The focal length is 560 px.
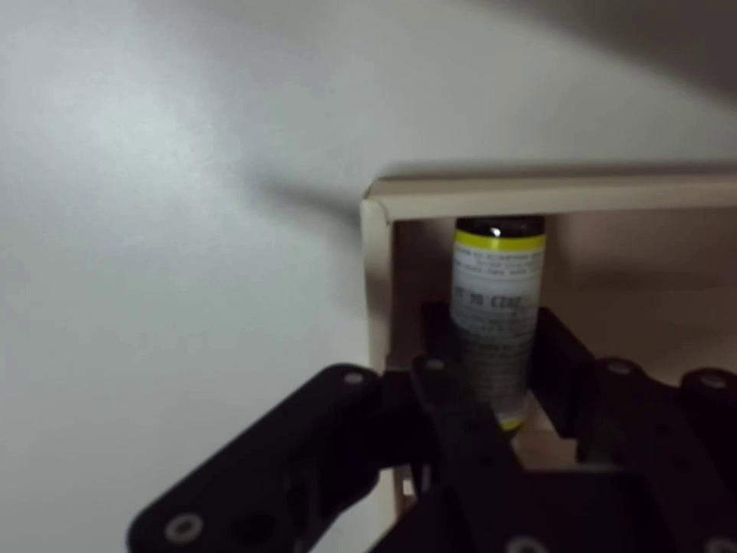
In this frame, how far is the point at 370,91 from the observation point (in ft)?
0.524

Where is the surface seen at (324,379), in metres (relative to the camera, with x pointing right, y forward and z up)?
(-0.009, 0.119, -0.022)

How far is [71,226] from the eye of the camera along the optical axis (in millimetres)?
179

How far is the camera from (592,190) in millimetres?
145

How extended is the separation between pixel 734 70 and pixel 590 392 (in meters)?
0.102

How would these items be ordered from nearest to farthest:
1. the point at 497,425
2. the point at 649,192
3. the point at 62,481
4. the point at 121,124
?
1. the point at 497,425
2. the point at 649,192
3. the point at 121,124
4. the point at 62,481

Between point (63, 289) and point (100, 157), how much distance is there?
4.7 cm

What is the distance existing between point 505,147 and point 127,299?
129 mm

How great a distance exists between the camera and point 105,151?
0.558 ft

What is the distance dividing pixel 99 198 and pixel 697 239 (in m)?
0.182

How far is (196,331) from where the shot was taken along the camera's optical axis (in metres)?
0.189

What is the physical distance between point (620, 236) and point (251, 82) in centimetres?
11.7

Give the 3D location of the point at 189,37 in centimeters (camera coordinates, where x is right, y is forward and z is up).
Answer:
(-4.9, 15.8, 6.6)

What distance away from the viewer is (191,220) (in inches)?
6.92

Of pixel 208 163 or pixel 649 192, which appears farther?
pixel 208 163

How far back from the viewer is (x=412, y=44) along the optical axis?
6.09 inches

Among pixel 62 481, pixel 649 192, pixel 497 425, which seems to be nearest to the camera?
pixel 497 425

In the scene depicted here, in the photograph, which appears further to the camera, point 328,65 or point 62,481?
point 62,481

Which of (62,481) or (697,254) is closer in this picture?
(697,254)

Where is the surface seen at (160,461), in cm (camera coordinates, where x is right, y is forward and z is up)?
(-7.6, 20.7, -6.7)

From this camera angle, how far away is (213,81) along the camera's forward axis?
0.529 ft

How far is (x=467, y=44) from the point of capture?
154mm

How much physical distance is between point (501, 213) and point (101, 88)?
11.8 centimetres
